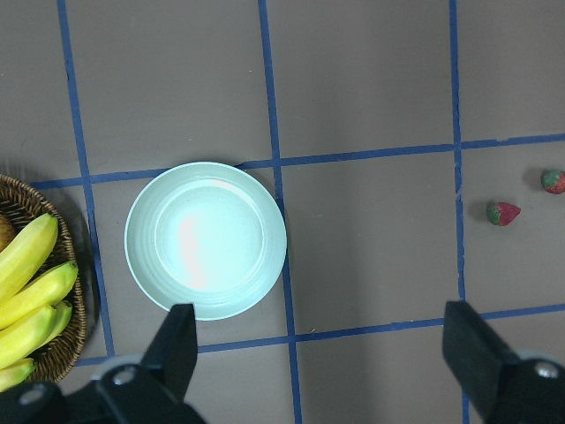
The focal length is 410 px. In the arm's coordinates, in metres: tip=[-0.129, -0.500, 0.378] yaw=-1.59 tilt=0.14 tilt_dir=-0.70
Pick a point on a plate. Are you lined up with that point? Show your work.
Plate: pixel (205, 238)
Going straight down, the gripper lands at: (280, 214)
Offset right in the image ≈ -0.095 m
Offset up in the image ≈ -0.030 m
Image right, in the arm's axes = (cos(yaw), sin(yaw)) = (cos(-1.59), sin(-1.59)) = (-0.019, -1.000)
Image up, in the arm's axes = (-sin(yaw), cos(yaw)) = (1.000, -0.019)
Move = offset right · image right + offset up · image up = -0.095 · (-0.019, -1.000) + (-0.030) · (1.000, -0.019) = (-0.028, 0.096) m
Goal = tip + move = (-0.129, -0.500) + (-0.028, 0.096) = (-0.157, -0.404) m
Length of the move = √((-0.028)² + 0.096²) = 0.100 m
Lined up (within 0.02 m)? 0.100 ≥ 0.02, so no
